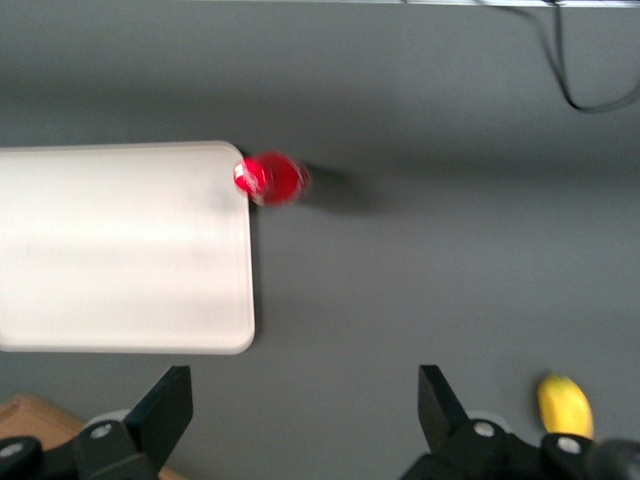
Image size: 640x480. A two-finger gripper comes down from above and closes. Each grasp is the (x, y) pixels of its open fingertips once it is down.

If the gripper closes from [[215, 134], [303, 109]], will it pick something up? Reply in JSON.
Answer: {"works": false, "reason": "misses"}

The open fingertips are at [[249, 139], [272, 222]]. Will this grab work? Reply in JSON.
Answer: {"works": true}

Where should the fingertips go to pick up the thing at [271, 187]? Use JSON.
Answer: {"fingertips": [[227, 151], [297, 204]]}

